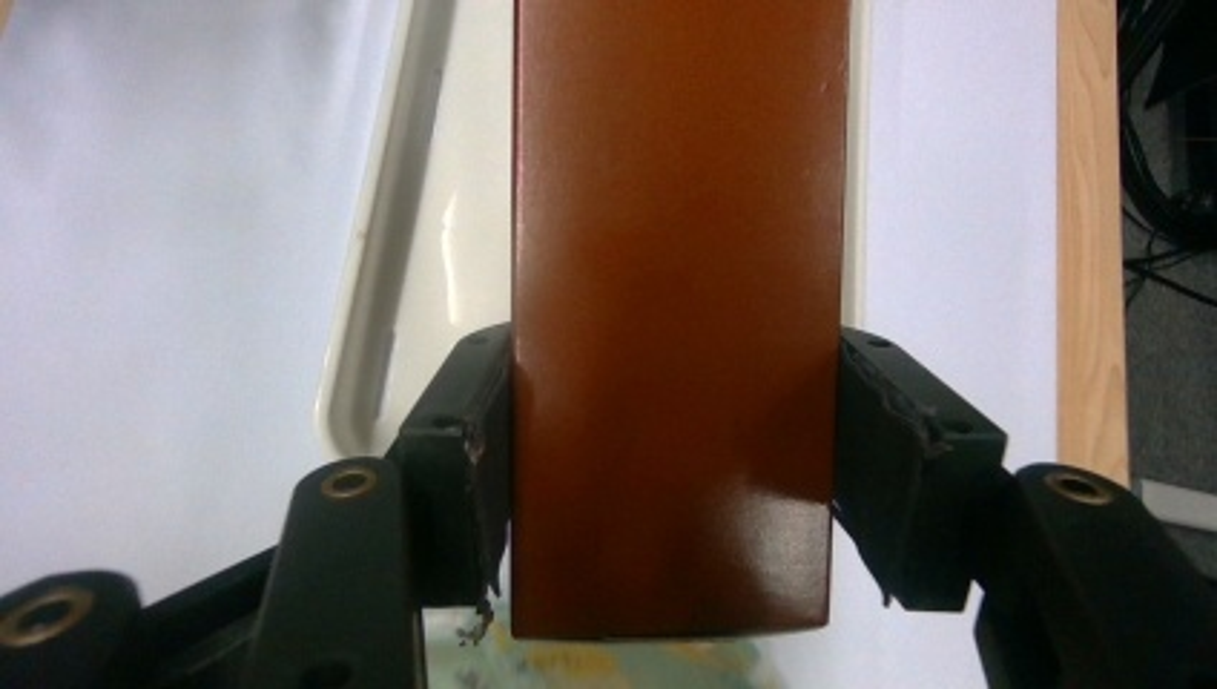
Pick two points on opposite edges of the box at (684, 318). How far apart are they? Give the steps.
True size ~ 4.2 cm
Edge pixels: (515, 318), (839, 318)
Size in the image = 839 - 515 = 324 px
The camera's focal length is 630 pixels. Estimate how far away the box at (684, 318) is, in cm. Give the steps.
Depth = focal length * true size / size in the image = 630 * 4.2 / 324 = 8.2 cm
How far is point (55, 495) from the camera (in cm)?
21.3
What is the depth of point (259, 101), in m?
0.249
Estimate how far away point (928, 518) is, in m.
0.067
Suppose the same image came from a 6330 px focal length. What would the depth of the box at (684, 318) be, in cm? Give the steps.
Depth = focal length * true size / size in the image = 6330 * 4.2 / 324 = 82.1 cm
